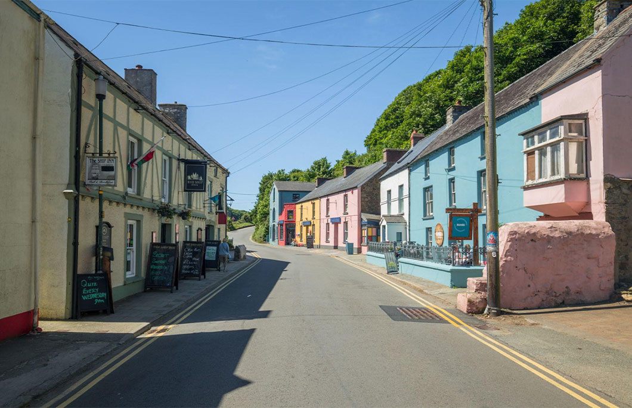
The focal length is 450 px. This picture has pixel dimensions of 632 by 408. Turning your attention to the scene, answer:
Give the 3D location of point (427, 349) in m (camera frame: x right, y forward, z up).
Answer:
(1.98, 8.05, -2.60)

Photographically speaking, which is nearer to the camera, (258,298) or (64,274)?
(64,274)

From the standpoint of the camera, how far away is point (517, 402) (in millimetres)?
5547

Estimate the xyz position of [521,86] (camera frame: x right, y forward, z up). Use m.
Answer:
(10.39, 22.84, 5.93)

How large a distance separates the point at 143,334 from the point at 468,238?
12179 millimetres

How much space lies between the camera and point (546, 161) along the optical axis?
1510cm

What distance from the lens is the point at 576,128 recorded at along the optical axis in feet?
46.7

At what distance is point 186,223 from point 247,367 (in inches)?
652

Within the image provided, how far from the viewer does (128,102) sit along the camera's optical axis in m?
14.7

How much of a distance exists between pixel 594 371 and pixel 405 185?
92.5 ft

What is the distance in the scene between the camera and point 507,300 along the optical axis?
40.2 ft

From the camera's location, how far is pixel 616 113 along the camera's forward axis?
13586mm

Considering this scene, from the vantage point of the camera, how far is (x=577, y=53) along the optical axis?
18.2 m

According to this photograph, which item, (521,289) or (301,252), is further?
(301,252)

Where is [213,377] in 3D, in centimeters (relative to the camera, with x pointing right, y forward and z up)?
(-148, 648, -249)

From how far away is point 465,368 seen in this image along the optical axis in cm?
696

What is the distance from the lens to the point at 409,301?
14016 millimetres

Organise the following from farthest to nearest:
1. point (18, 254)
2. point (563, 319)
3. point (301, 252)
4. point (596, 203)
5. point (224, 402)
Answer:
point (301, 252) > point (596, 203) > point (563, 319) > point (18, 254) > point (224, 402)

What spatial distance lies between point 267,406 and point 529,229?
9.60 metres

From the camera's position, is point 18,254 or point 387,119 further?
point 387,119

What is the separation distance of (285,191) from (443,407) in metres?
67.6

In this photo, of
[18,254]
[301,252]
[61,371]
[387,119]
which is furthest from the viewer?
[387,119]

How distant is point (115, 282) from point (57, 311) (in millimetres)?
2883
